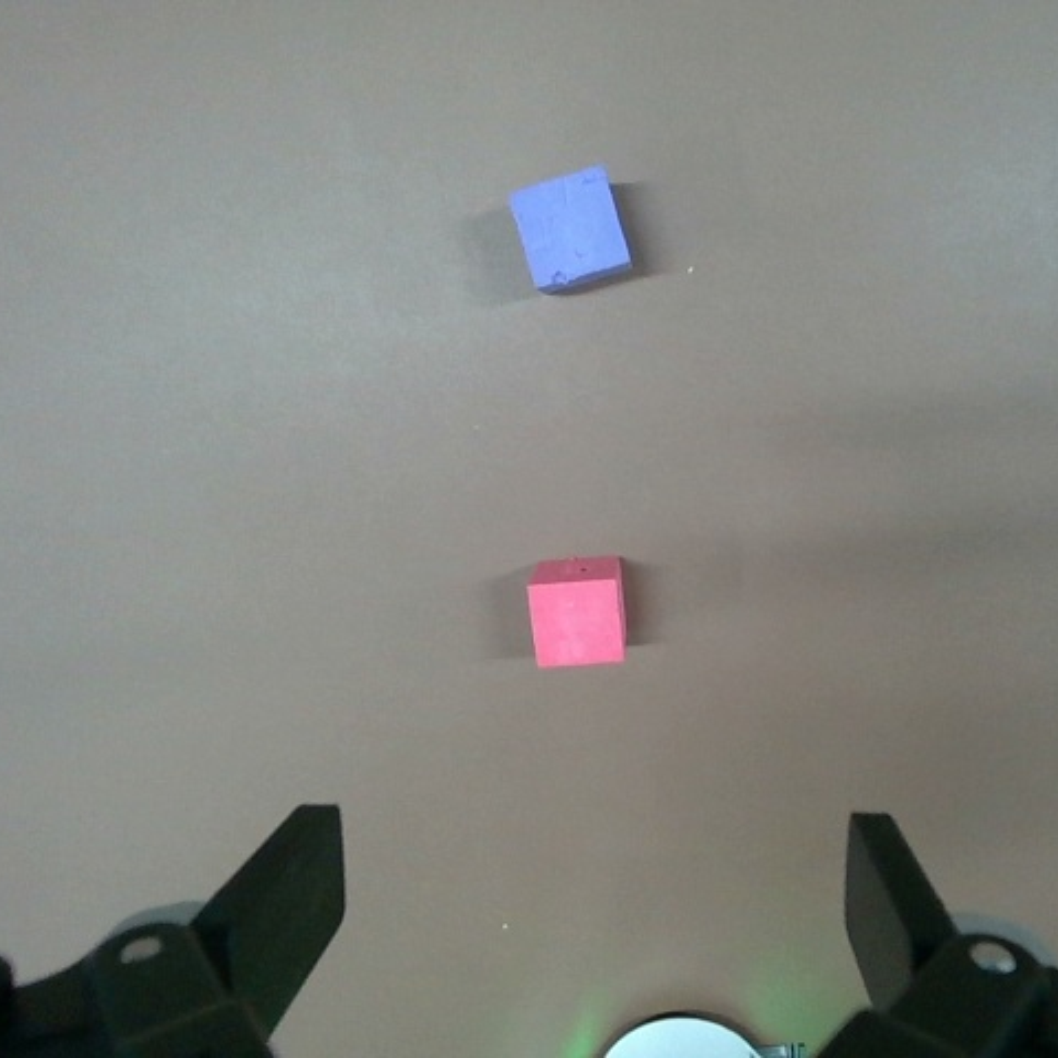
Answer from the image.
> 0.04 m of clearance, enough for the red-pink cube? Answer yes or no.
no
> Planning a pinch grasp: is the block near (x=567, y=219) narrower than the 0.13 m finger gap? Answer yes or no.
yes
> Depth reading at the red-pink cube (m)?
0.572
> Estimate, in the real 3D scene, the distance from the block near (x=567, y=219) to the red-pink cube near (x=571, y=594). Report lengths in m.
0.238
